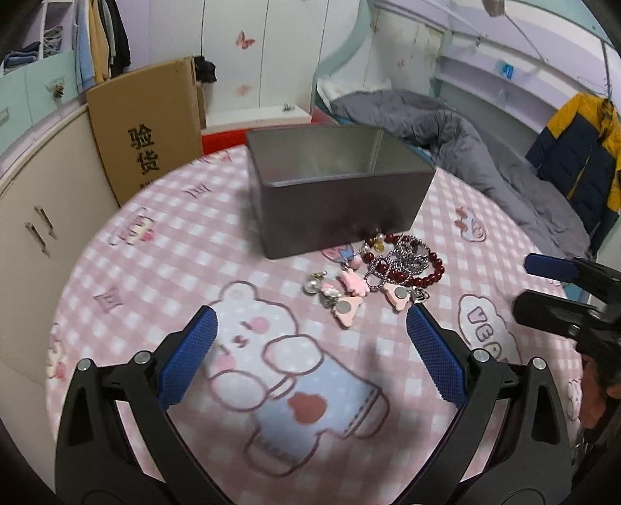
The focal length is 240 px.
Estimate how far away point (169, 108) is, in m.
0.68
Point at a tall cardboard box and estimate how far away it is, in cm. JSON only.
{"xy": [145, 120], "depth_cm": 66.1}
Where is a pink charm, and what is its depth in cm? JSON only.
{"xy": [356, 286], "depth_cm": 16.4}
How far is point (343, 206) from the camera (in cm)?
16.6
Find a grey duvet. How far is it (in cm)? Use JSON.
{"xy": [462, 148], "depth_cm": 78.4}
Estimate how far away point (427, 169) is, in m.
0.18
